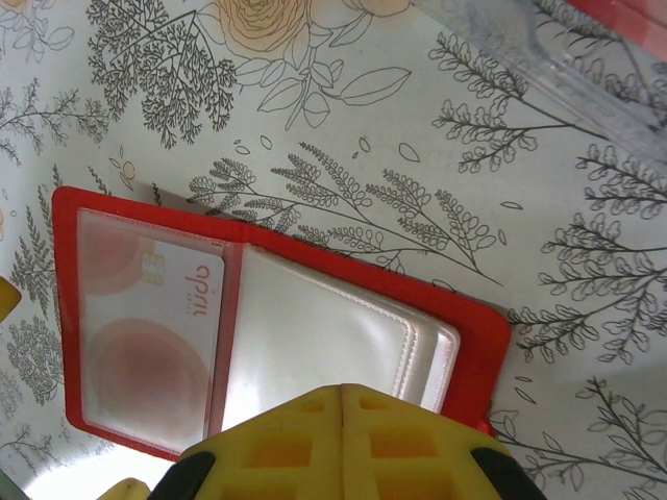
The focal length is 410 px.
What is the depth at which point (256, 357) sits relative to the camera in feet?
0.454

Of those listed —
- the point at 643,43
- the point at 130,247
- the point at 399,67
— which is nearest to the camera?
the point at 643,43

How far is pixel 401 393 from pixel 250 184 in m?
0.080

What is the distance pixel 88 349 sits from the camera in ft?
0.525

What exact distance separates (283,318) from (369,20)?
89 mm

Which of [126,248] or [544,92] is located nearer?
[544,92]

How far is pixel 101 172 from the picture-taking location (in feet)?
0.574

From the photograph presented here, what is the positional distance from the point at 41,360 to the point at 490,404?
247 mm

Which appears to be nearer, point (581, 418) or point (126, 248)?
point (581, 418)

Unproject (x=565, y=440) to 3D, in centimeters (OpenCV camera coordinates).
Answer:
(5.7, 4.8, 10.1)

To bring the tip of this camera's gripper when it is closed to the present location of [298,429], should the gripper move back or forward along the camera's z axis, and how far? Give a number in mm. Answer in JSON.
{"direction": "back", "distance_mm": 23}

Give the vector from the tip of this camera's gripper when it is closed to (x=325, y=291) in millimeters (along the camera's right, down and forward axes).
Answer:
(-4, -24, 25)

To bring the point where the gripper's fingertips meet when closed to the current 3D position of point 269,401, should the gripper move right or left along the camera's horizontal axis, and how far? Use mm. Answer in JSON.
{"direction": "left", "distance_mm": 24}

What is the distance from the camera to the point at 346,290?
0.380 feet

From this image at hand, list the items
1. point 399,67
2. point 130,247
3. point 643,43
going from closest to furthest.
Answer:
point 643,43, point 399,67, point 130,247

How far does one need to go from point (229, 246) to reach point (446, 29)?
8.9 cm

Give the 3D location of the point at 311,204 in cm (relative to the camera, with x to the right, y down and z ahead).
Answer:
(-0.8, -1.4, 12.6)

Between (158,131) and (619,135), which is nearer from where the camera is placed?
(619,135)

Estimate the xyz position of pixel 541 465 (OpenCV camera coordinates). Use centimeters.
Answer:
(5.3, 5.6, 10.4)

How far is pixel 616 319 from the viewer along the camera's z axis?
9.1 centimetres

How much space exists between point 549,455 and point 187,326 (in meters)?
0.120

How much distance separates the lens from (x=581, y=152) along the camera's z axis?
0.292ft

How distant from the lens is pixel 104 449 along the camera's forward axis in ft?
0.703

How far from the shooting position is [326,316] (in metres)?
0.120

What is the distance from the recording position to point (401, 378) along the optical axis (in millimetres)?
110

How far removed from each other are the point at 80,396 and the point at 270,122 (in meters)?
0.138

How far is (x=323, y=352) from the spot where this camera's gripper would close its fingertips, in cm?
3.0
